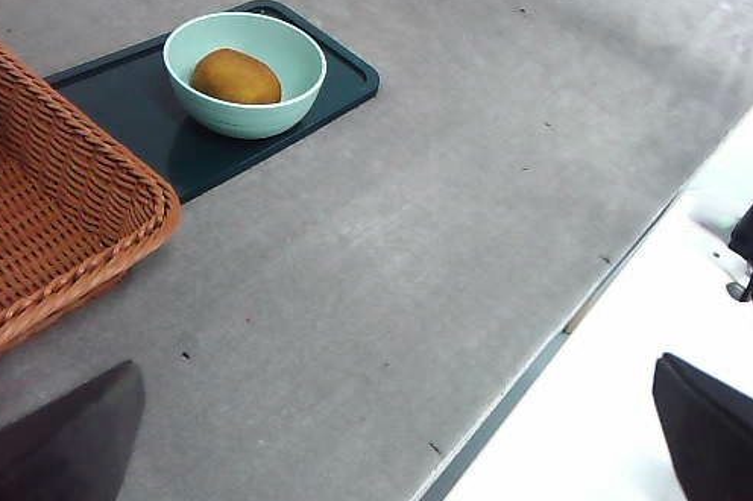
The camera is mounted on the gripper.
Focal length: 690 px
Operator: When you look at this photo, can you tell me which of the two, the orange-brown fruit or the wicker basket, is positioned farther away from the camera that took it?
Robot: the orange-brown fruit
